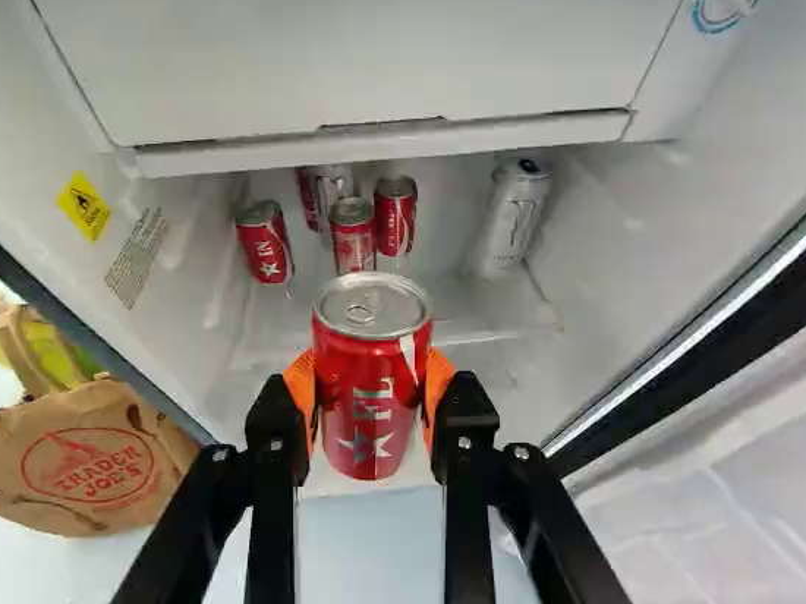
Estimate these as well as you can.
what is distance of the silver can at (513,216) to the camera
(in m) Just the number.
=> 0.411
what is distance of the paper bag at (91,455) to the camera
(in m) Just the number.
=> 0.539
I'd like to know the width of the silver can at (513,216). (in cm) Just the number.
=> 6.3
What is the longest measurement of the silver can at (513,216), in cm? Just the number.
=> 15.7
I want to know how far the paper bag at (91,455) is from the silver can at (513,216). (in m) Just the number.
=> 0.703
